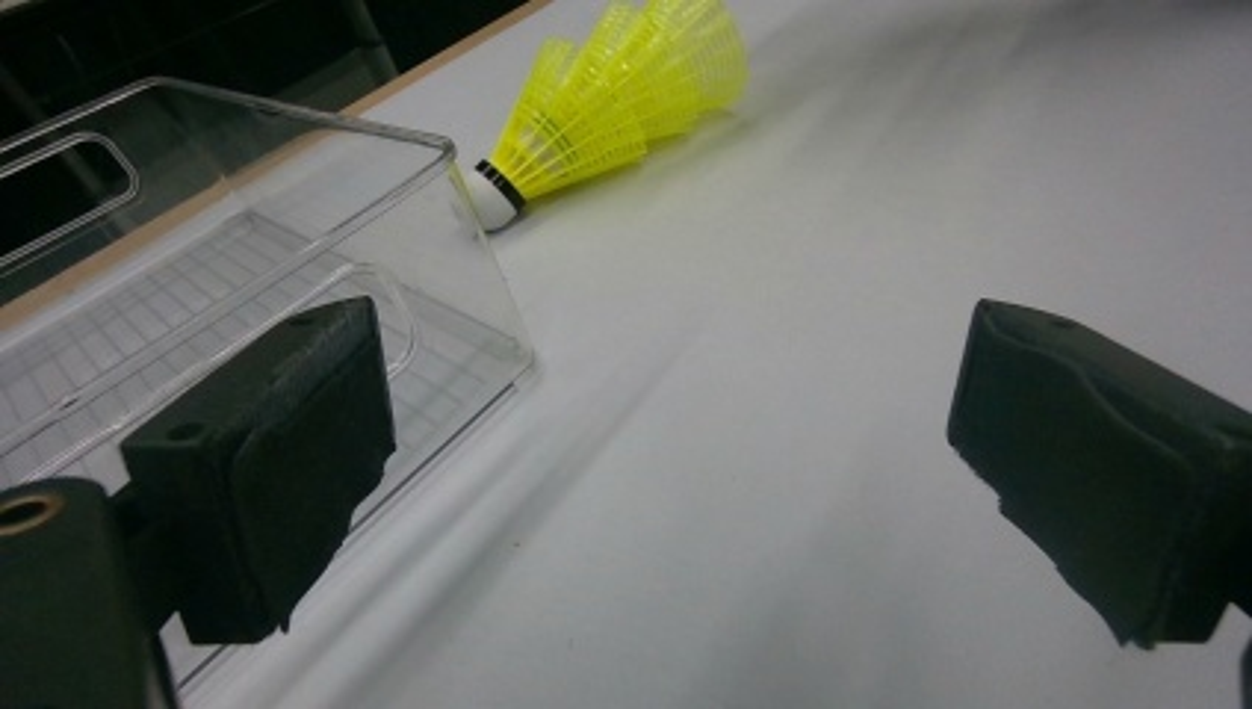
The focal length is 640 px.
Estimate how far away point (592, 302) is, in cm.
23.5
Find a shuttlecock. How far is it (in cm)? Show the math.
Location: (618, 96)
Edge pixels: (560, 40), (630, 160)
Size in the image = √((630 - 560)² + (160 - 40)²) = 139 px
Physical size ≈ 5.9 cm
Distance = focal length · physical size / size in the image = 640 · 5.9 / 139 = 27.2 cm
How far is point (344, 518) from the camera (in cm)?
8.1
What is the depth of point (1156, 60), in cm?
27.3
